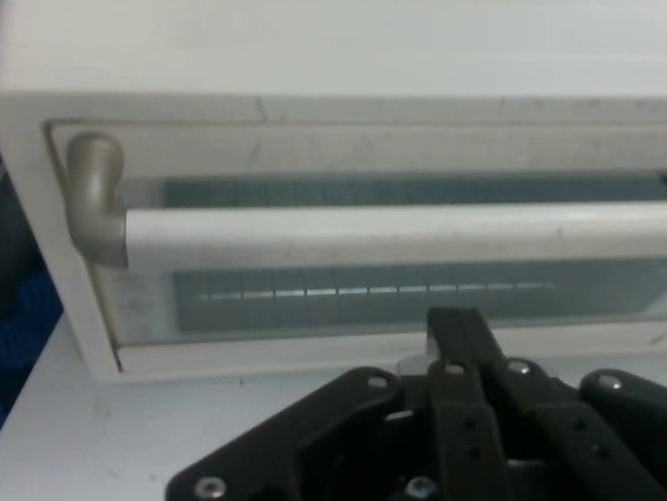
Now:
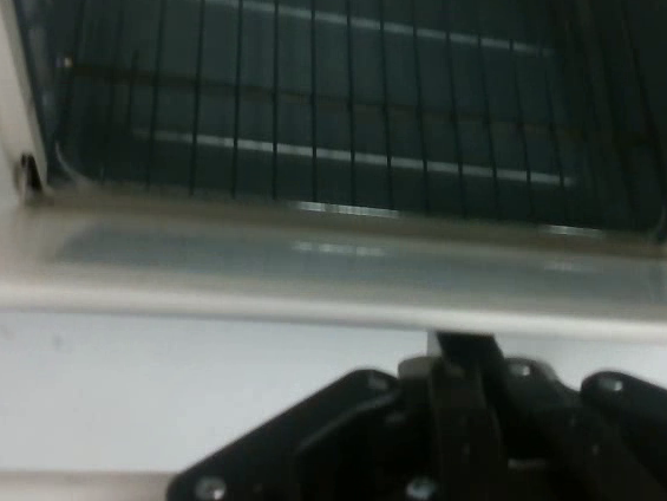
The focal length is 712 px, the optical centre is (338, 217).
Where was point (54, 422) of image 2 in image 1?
out of view
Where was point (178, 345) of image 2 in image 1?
hidden
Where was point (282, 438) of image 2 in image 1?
on the gripper
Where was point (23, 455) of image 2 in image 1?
out of view
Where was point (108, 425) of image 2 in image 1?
out of view
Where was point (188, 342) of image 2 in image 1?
hidden
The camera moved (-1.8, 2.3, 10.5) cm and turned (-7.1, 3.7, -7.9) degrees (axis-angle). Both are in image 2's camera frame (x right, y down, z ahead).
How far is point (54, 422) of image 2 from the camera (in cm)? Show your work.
Same point in image 1: out of view, so can't triangulate
Depth ≈ 36.7 cm
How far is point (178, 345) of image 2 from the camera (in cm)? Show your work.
Same point in image 1: hidden, so can't triangulate
Depth ≈ 39.9 cm
